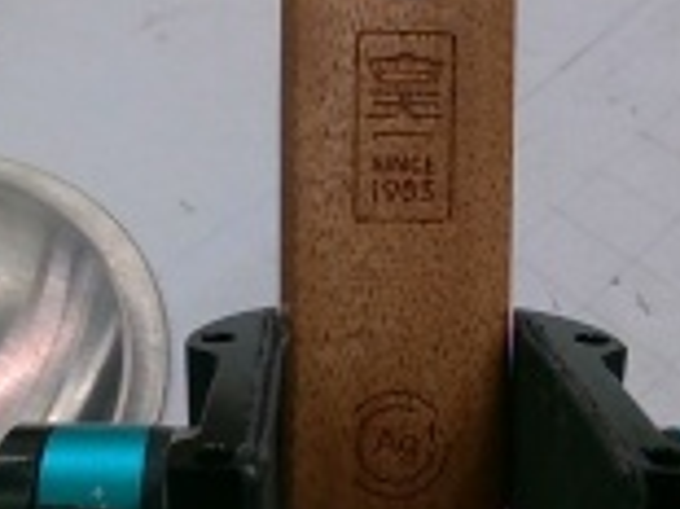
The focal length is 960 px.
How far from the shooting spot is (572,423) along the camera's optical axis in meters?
0.08

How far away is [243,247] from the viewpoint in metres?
0.24

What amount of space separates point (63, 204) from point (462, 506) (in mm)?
180

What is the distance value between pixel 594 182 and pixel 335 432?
0.590 ft

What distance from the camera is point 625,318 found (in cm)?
22.7

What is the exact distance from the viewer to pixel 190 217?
0.812 feet

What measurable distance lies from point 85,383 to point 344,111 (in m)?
0.13

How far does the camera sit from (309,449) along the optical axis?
9.2 cm

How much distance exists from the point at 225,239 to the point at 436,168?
150mm

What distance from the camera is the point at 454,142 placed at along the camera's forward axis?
0.325 ft

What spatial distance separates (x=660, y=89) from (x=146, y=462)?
236 mm

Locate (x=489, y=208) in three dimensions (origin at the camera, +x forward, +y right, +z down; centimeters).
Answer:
(9.8, 1.5, -0.4)

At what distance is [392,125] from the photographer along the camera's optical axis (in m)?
0.10

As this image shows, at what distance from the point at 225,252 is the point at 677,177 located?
0.12m

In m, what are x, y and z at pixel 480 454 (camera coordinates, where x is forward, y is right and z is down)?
(0.094, 0.014, 0.020)

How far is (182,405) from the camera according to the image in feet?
0.69

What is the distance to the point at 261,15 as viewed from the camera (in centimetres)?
30.2

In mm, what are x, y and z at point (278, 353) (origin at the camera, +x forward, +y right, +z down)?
(92, -6, 10)

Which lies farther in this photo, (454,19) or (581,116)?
(581,116)
